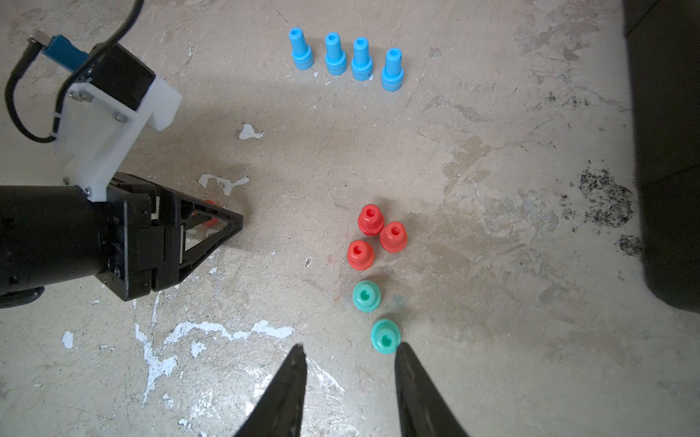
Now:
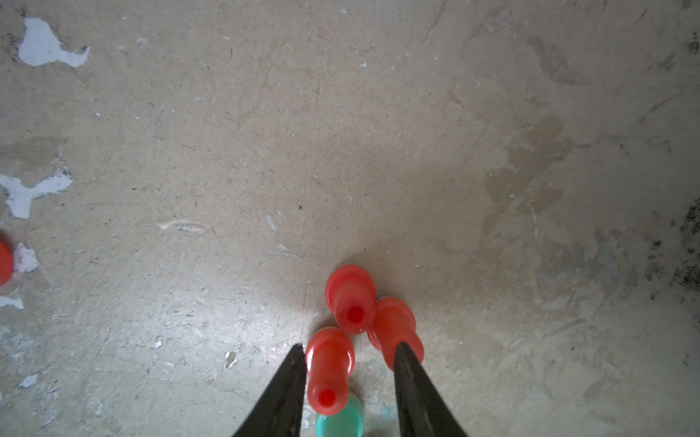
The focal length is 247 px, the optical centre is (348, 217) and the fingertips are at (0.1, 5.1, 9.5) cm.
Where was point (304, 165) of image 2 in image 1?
[347, 167]
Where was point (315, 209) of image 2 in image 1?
[352, 186]
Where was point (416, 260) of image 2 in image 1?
[407, 209]
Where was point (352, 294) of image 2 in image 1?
[372, 222]
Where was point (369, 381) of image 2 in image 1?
[385, 279]
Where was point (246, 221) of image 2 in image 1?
[320, 193]
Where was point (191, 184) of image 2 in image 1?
[297, 178]
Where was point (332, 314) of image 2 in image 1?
[362, 235]
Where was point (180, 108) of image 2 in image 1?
[295, 149]
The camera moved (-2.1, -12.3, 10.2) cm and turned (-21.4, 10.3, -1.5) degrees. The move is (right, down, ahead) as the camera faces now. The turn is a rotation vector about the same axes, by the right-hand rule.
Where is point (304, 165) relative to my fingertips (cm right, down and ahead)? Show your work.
In image 1: (347, 167)
Lens distortion: small
Without the rotation = (347, 167) rotated by (21.4, -10.3, 1.5) degrees = (300, 55)
Parallax in y = 55 - 165 = -110 px
Pixels from centre = 55 - 217 = -162 px
Depth = (focal length * move down - pixels from centre * move ahead) / parallax = (247 * (-12.3) - (-162) * 10.2) / (-110) = (-3038.1 - (-1652.4)) / (-110) = -1385.7 / (-110) = 12.6 cm
Right of the camera ~ -2.3 cm
Down from the camera ~ -2.5 cm
Offset = (right, down, depth) - fingertips = (-2.3, -2.5, 12.6) - (0.1, 5.1, 9.5) = (-2.4, -7.6, 3.1) cm
Between the fingers? no
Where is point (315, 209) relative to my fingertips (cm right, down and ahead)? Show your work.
In image 1: (352, 186)
Lens distortion: small
Without the rotation = (352, 186) rotated by (21.4, -10.3, 1.5) degrees = (307, 81)
Parallax in y = 81 - 209 = -128 px
Pixels from centre = 81 - 217 = -136 px
Depth = (focal length * move down - pixels from centre * move ahead) / parallax = (247 * (-12.3) - (-136) * 10.2) / (-128) = (-3038.1 - (-1387.2)) / (-128) = -1650.9 / (-128) = 12.9 cm
Right of the camera = (x - centre x) * depth / focal length = (315 - 348) * 12.9 / 247 = -1.7 cm
Down from the camera = (y - centre y) * depth / focal length = (209 - 217) * 12.9 / 247 = -0.4 cm
Offset = (right, down, depth) - fingertips = (-1.7, -0.4, 12.9) - (0.1, 5.1, 9.5) = (-1.8, -5.5, 3.4) cm
Between the fingers? no
